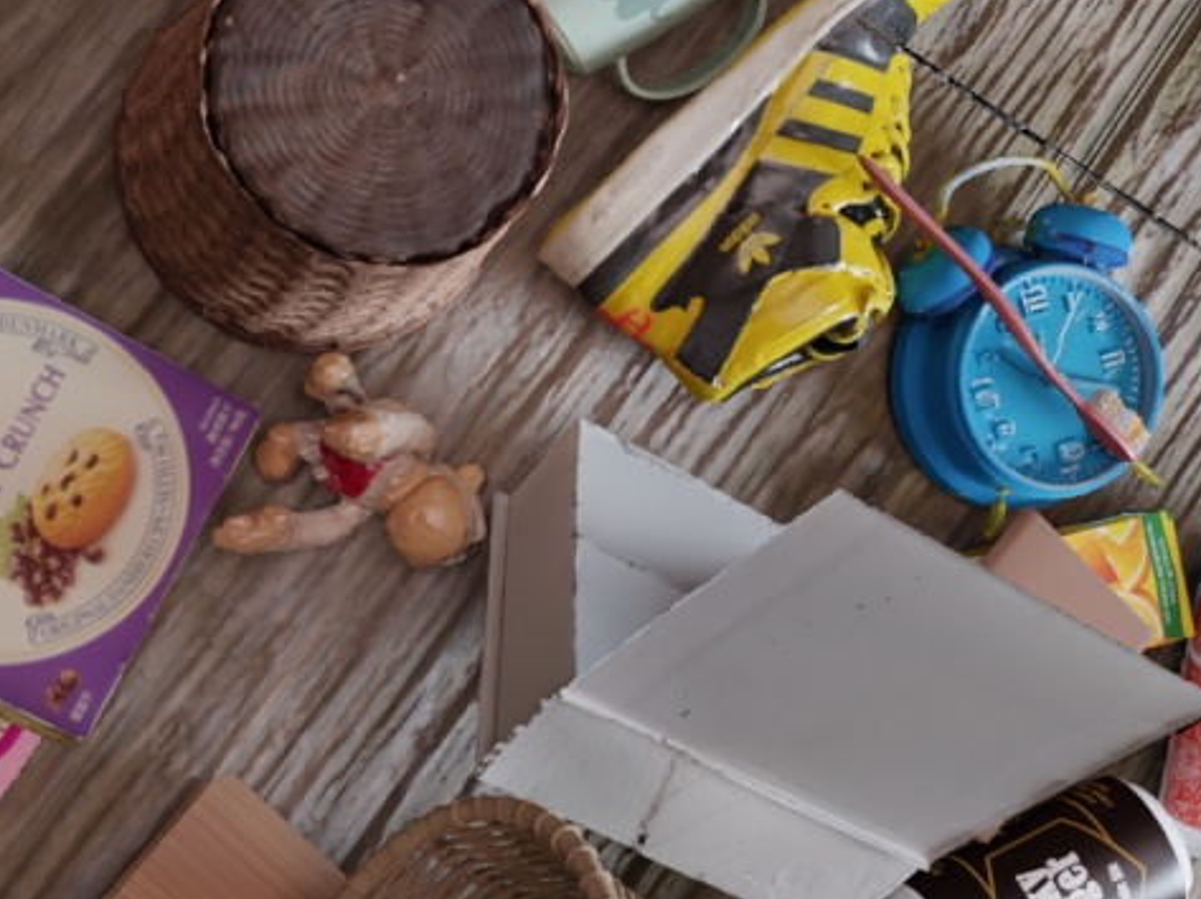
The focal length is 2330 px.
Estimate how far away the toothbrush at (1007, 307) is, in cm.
96.3
